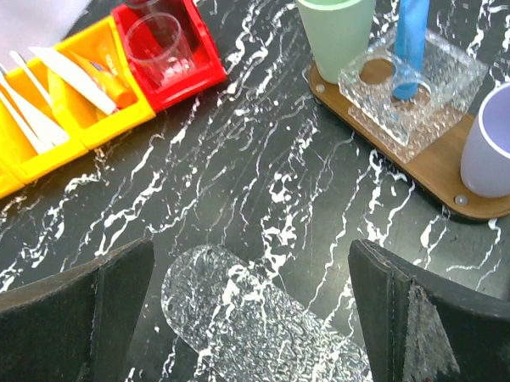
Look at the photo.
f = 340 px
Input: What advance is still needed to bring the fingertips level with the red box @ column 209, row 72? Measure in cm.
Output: 37.8
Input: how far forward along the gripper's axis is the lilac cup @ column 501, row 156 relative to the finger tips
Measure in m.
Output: 0.113
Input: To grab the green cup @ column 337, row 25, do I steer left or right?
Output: right
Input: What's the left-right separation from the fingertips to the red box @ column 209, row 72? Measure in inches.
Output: left by 2.8
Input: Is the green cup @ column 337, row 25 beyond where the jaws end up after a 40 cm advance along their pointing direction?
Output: no
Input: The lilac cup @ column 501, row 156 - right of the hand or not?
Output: yes
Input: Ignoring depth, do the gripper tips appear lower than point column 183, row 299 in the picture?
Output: no
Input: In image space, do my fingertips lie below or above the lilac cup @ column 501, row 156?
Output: below
